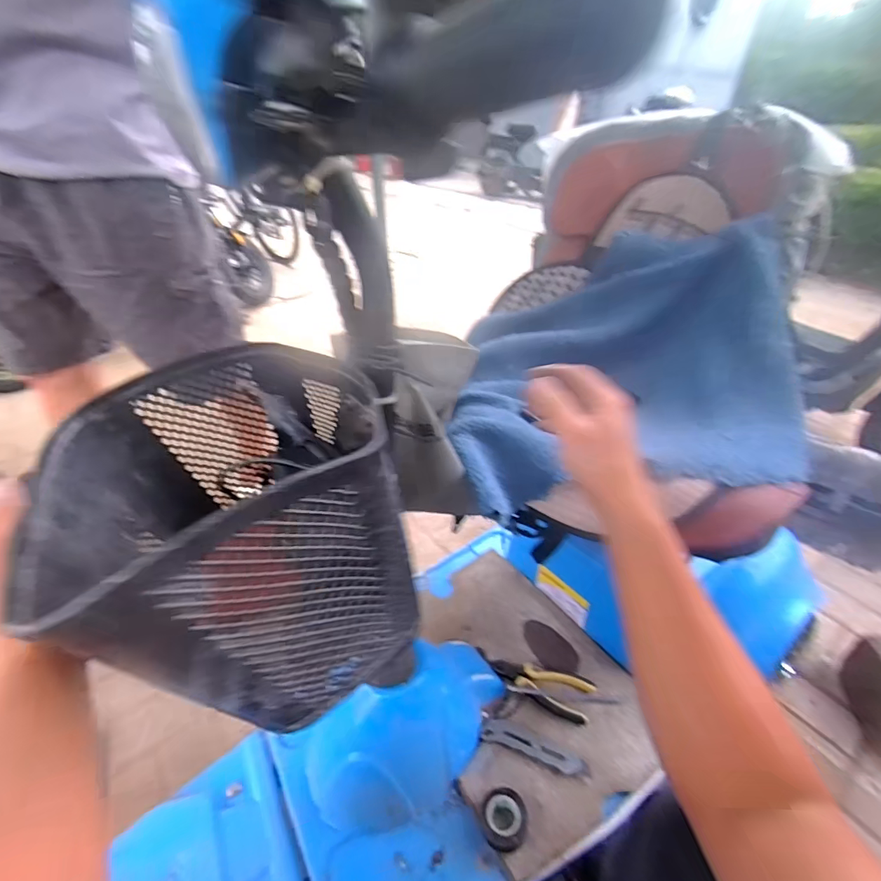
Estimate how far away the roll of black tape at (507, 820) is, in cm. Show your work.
Opposite edges: (504, 787), (504, 853)
Physical size ≈ 8.1 cm
Size in pixels = 853 - 787 = 66 px
Focal length ≈ 440 px
Depth = focal length × physical size / size in pixels = 440 × 8.1 / 66 = 54.0 cm
